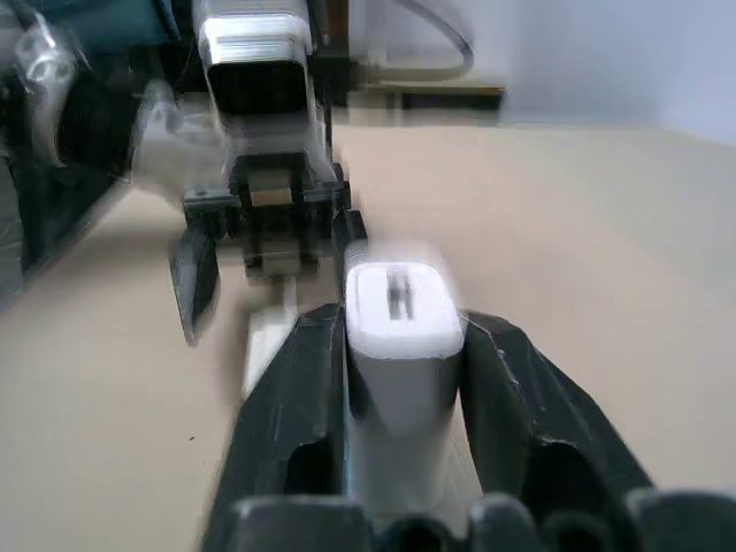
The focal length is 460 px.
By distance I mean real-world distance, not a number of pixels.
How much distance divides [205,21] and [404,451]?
0.577 ft

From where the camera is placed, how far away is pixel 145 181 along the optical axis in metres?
0.276

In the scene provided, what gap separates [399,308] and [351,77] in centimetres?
14.9

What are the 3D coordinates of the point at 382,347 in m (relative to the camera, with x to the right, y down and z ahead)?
(0.004, 0.013, 0.081)

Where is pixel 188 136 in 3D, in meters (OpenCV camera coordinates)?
(-0.104, -0.083, 0.268)

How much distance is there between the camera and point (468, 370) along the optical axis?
0.086m

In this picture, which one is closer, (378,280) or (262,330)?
(378,280)

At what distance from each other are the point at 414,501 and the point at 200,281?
114 millimetres

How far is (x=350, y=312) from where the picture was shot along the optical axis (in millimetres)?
90

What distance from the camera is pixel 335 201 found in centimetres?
21.0

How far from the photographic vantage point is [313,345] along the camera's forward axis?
0.260ft

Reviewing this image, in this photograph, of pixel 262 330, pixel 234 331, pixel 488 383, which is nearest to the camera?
pixel 488 383

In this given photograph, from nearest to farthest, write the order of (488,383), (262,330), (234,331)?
(488,383) < (262,330) < (234,331)

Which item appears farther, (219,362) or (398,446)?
(219,362)

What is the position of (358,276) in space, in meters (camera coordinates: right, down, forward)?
(-0.001, 0.000, 0.099)

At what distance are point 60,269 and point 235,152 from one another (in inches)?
6.09

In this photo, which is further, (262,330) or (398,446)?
(262,330)

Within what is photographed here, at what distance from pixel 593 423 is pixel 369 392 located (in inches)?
1.49

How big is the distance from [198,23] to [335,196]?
8.9cm

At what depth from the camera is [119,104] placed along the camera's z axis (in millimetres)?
255

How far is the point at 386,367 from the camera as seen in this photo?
3.19 inches

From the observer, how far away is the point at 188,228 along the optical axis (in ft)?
0.645

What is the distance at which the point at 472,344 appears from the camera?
0.084 meters
